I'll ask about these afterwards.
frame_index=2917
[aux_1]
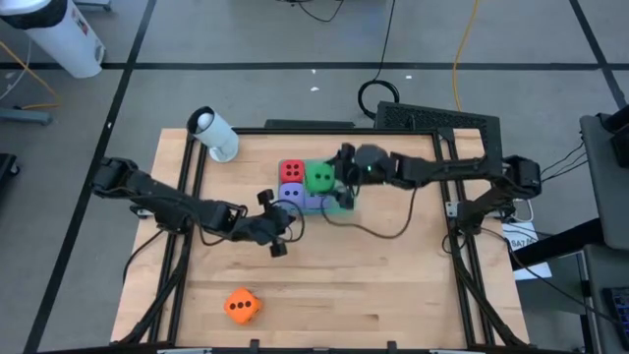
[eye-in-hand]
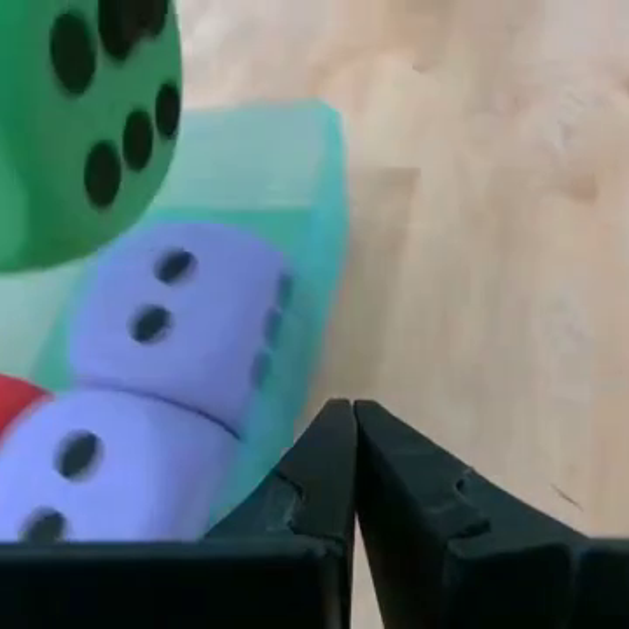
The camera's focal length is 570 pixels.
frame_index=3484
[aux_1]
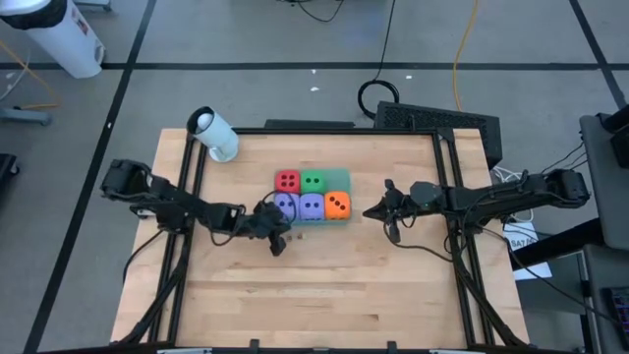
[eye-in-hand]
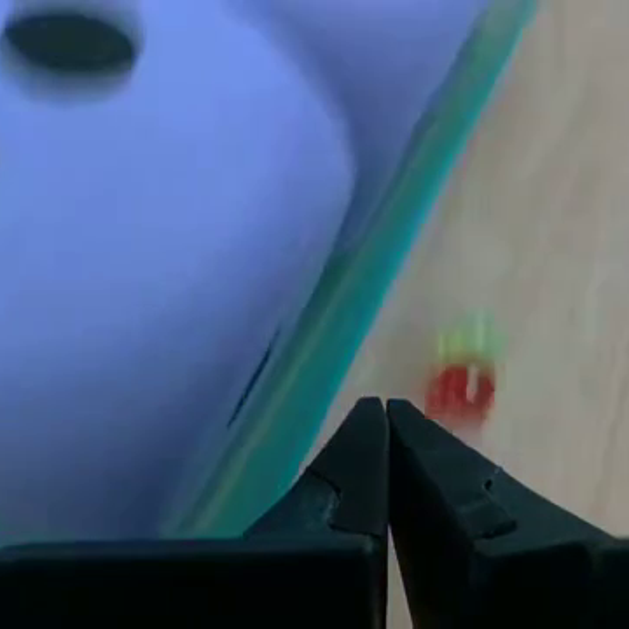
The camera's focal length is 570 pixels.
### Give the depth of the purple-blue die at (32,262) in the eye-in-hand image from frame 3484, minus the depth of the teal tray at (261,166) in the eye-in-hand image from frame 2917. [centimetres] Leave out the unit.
-18.1

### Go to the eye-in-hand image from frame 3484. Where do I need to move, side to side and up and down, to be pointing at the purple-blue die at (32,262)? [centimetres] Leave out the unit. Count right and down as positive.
(-8.3, -2.2)

